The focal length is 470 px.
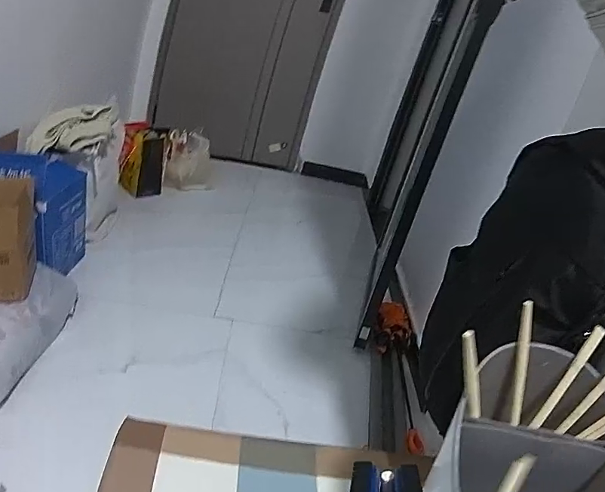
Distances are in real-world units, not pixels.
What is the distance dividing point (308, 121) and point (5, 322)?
1.899m

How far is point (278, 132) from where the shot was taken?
2.477 meters

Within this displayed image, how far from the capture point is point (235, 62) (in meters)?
2.309

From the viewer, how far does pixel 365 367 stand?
114.7 cm

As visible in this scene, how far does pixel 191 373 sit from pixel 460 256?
0.643 metres

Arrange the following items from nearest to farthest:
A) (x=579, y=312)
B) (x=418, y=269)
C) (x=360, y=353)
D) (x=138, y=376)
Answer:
(x=579, y=312), (x=138, y=376), (x=360, y=353), (x=418, y=269)

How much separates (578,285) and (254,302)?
1.006 meters

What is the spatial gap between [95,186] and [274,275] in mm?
652

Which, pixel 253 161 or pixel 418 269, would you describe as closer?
pixel 418 269

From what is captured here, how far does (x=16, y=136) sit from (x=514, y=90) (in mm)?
1356

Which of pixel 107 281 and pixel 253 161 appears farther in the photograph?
pixel 253 161

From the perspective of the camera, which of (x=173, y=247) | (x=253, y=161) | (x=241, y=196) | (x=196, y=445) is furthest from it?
(x=253, y=161)

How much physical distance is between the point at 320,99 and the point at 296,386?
174.4cm

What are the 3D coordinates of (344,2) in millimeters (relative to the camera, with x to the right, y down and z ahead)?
(153, -1265, 2152)

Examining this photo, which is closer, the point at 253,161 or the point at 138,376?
the point at 138,376

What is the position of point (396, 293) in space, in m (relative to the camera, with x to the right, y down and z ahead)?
(0.290, 0.146, 1.415)

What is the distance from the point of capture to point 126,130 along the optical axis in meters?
1.736

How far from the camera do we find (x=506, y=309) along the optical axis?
0.498m

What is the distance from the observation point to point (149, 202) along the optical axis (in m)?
1.799

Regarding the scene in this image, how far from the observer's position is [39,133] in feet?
3.992

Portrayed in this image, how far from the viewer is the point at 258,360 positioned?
1.099m

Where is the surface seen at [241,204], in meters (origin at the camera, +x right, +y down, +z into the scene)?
(-0.260, -0.184, 1.983)

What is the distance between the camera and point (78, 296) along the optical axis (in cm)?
117.6
